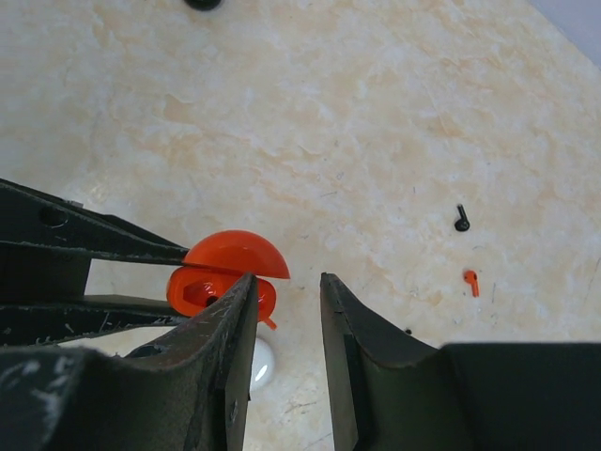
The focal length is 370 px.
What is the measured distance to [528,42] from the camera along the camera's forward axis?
0.499 meters

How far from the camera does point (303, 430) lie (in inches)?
14.32

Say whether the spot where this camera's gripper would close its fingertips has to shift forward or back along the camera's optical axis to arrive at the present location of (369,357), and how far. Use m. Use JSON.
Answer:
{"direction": "back", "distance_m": 0.083}

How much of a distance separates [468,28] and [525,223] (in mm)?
266

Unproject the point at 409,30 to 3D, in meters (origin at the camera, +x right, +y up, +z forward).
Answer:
(0.139, 0.252, 0.464)

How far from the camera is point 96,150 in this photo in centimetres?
36.7

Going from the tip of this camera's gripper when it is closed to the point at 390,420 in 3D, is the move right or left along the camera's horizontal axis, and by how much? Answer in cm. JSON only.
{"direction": "right", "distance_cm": 1.8}

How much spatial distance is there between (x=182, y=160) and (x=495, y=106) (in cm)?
39.4

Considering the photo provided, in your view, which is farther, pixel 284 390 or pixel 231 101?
pixel 231 101

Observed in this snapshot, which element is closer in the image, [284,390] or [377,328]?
[377,328]

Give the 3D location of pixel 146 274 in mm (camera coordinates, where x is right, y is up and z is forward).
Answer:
(-150, -45, 358)

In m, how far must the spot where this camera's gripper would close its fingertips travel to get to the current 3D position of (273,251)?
0.015

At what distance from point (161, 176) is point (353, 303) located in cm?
32.1

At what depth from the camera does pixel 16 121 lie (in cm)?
35.7

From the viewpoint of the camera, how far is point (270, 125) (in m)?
0.407

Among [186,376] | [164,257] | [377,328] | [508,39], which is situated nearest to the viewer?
[186,376]

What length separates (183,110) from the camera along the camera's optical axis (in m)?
0.391

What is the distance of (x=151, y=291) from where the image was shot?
35.6cm

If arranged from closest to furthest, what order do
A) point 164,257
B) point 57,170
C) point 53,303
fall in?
point 53,303, point 164,257, point 57,170

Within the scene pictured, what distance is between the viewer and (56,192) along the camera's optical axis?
0.354 metres

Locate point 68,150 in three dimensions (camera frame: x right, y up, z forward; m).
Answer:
(-0.231, 0.077, 0.362)

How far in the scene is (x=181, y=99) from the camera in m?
0.392

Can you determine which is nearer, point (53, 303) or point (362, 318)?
point (362, 318)

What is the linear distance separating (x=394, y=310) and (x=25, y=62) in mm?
460

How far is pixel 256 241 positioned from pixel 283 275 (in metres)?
0.019

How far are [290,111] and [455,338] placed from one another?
12.43 inches

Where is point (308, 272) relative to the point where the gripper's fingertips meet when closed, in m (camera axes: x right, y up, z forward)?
(0.012, -0.027, 0.240)
